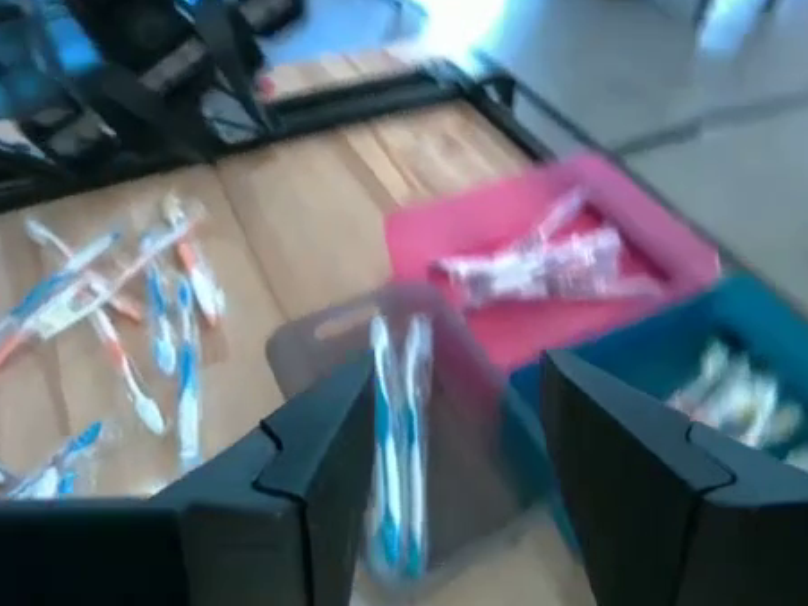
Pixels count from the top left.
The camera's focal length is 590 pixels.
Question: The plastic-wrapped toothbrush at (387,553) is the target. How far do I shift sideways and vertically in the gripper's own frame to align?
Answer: left: 27 millimeters / down: 223 millimeters

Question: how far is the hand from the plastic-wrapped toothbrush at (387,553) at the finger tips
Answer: 286 millimeters

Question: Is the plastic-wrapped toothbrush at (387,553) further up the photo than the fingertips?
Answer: no

